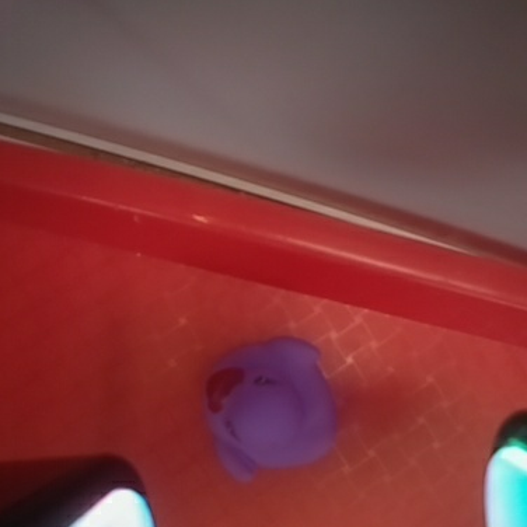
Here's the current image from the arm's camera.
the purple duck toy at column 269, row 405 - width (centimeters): 4.0
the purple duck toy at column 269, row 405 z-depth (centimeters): 14.9
